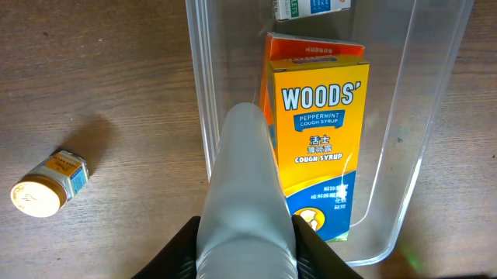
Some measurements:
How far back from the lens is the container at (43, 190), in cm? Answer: about 21.0 centimetres
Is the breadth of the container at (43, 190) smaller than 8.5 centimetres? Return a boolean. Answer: true
